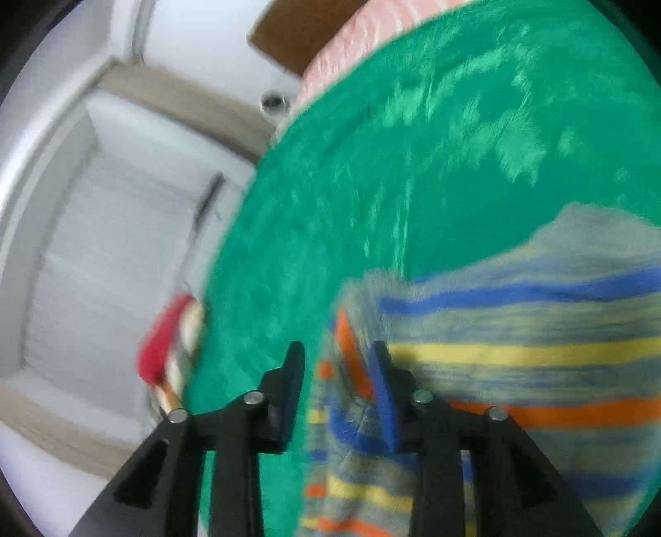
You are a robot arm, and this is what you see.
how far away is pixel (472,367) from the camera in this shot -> 106 mm.
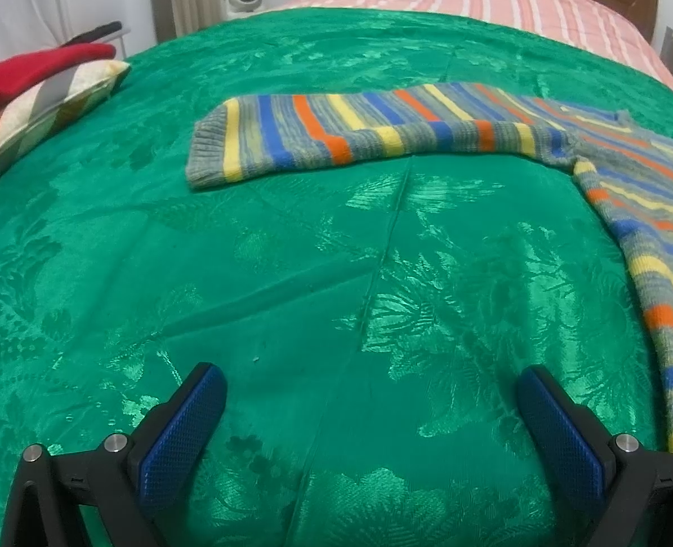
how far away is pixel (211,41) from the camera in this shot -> 486 mm.
